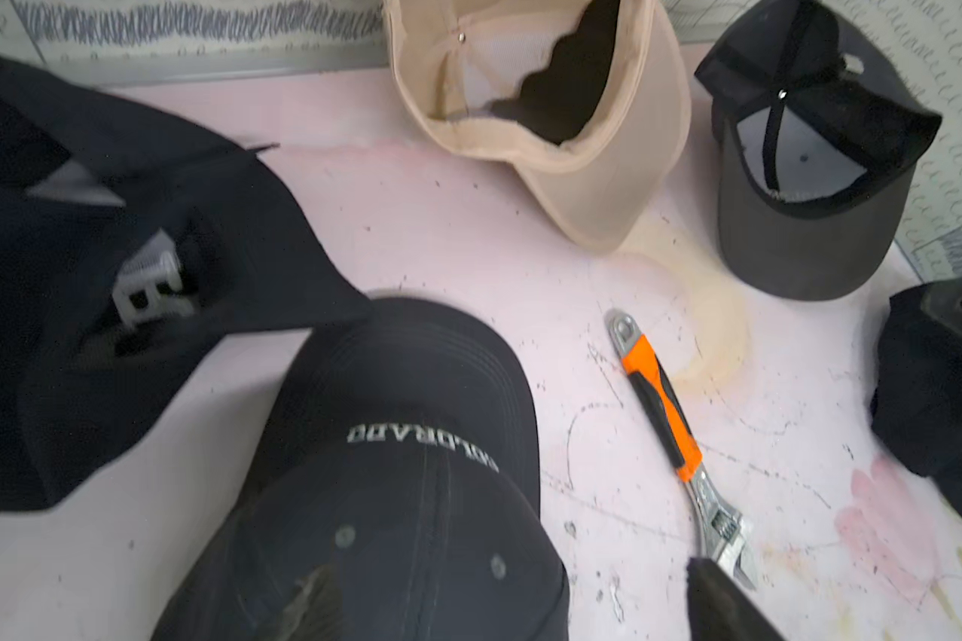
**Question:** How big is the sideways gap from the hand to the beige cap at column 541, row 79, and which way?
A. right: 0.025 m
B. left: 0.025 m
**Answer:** A. right: 0.025 m

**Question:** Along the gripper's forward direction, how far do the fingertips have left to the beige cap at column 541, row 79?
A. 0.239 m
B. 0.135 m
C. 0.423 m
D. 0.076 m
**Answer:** C. 0.423 m

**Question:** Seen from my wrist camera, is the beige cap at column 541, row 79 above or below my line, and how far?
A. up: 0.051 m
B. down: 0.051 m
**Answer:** A. up: 0.051 m

